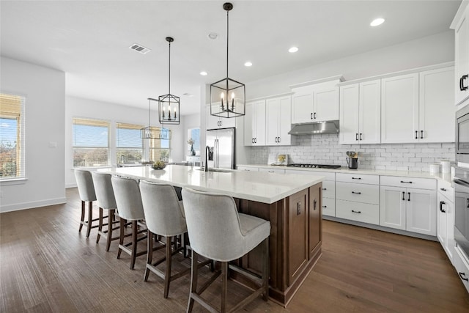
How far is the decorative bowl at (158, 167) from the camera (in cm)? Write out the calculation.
Edge pixels: (151, 167), (165, 166)
Actual size ≈ 21.9 cm
Size in pixels = √((165 - 151)² + (167 - 166)²) = 14 px
Focal length ≈ 210 px
Depth = focal length × actual size / size in pixels = 210 × 21.9 / 14 = 328.5 cm
